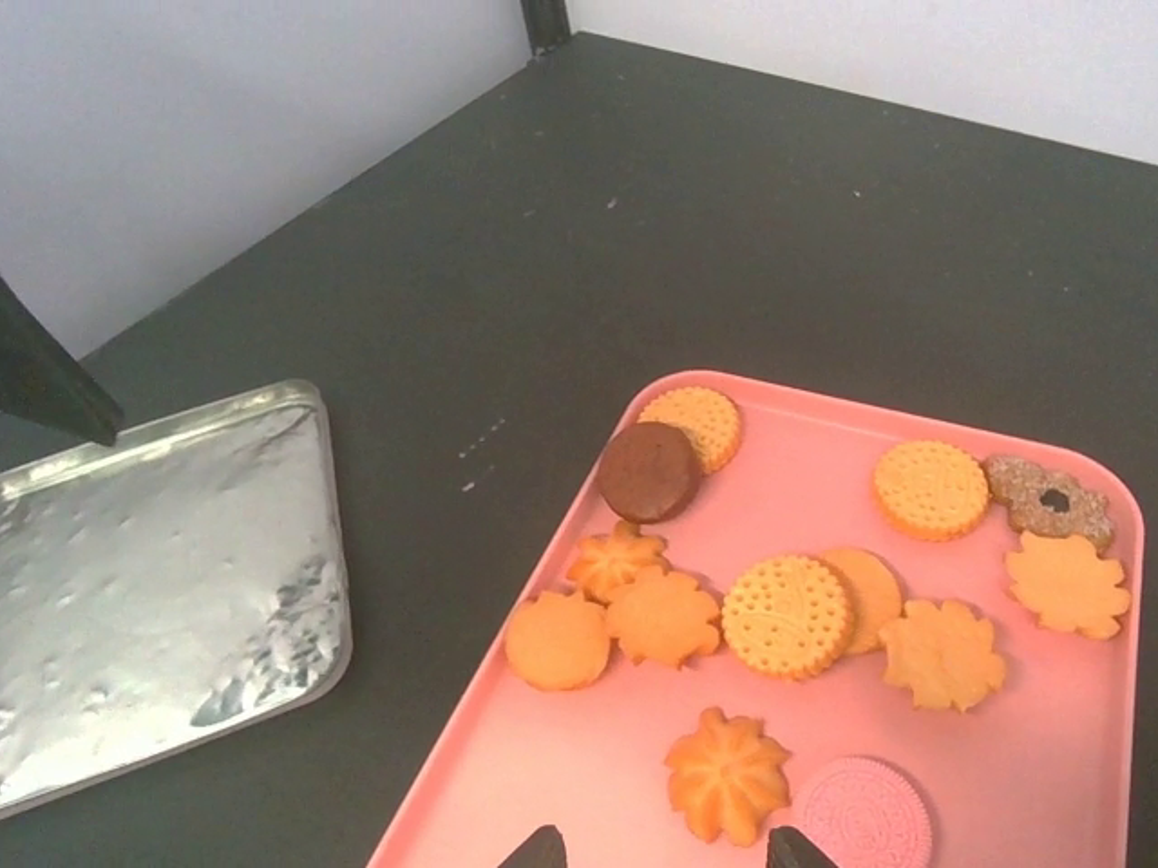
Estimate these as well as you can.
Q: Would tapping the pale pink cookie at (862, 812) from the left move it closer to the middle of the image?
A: No.
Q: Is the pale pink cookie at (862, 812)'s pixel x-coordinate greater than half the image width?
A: Yes.
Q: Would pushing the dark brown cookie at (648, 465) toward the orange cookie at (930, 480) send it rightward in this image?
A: Yes.
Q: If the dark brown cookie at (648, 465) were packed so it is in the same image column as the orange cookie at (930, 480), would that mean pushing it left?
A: No.
